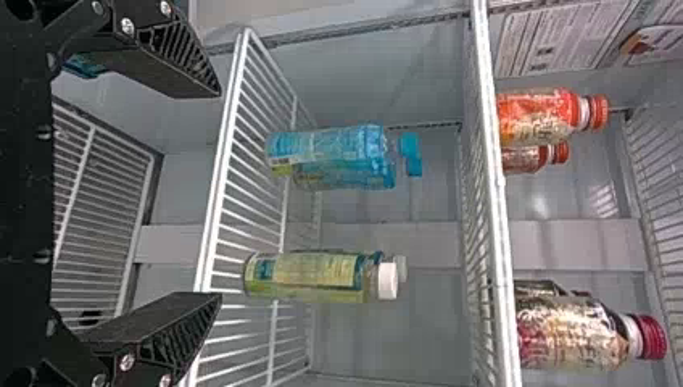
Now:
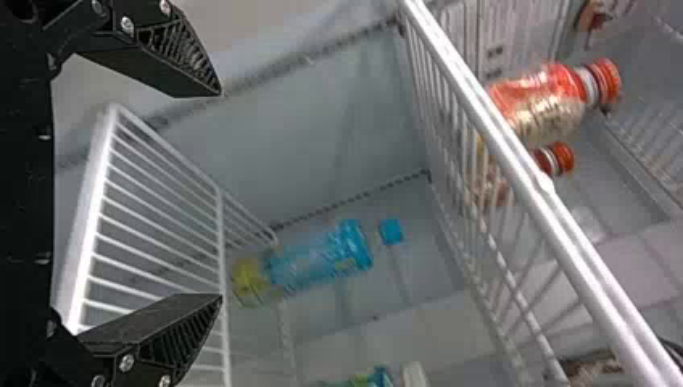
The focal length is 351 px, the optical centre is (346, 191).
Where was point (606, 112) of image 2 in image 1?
[628, 118]
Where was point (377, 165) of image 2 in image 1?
[422, 109]
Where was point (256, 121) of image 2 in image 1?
[340, 58]
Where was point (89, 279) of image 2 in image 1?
[230, 153]
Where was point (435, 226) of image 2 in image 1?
[451, 169]
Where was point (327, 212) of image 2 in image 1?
hidden
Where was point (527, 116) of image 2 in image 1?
[529, 125]
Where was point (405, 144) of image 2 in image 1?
[448, 99]
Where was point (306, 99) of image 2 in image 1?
[383, 51]
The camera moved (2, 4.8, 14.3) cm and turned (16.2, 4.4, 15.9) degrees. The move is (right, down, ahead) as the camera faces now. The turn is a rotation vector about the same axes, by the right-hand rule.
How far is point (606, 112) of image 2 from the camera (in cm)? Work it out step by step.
In image 1: (628, 118)
Lens distortion: small
Corrected for the turn = (628, 118) rotated by (-16.2, -4.4, -15.9) degrees = (561, 155)
Parallax in x = 561 − 606 = -45 px
Pixels from centre = 561 − 346 = 215 px
Depth = (focal length × move right − pixels from centre × move ahead) / parallax = (351 × 2 − 215 × 14.3) / (-45) = (702 − 3074.5) / (-45) = -2372.5 / (-45) = 52.7 cm
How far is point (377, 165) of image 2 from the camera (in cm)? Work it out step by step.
In image 1: (422, 109)
Lens distortion: small
Corrected for the turn = (422, 109) rotated by (-16.2, -4.4, -15.9) degrees = (382, 196)
Parallax in y = 196 − 165 = 31 px
Pixels from centre = 196 − 191 = 5 px
Depth = (focal length × move down − pixels from centre × move ahead) / parallax = (351 × 4.8 − 5 × 14.3) / 31 = (1684.8 − 71.5) / 31 = 1613.3 / 31 = 52.0 cm
